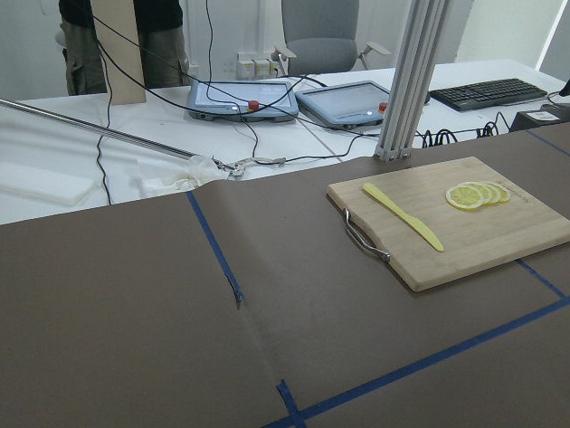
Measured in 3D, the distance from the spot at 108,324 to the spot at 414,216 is 45 cm.
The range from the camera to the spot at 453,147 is 87 cm.
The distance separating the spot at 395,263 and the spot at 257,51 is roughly 230 cm.
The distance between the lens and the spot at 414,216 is 64 cm.
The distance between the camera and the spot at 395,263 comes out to 56 cm.
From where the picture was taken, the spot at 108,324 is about 47 cm away.
